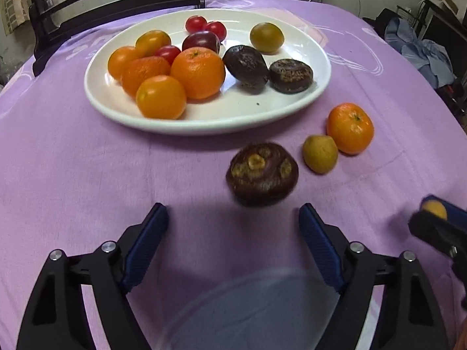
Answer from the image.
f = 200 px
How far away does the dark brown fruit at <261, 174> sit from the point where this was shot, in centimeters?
11.1 centimeters.
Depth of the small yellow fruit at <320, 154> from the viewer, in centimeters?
12.5 centimeters from the camera.
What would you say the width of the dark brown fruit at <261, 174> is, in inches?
The dark brown fruit at <261, 174>: about 1.6 inches.
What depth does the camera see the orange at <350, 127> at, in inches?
The depth is 5.3 inches.
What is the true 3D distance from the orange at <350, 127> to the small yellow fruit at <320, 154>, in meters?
Roughly 0.039 meters.
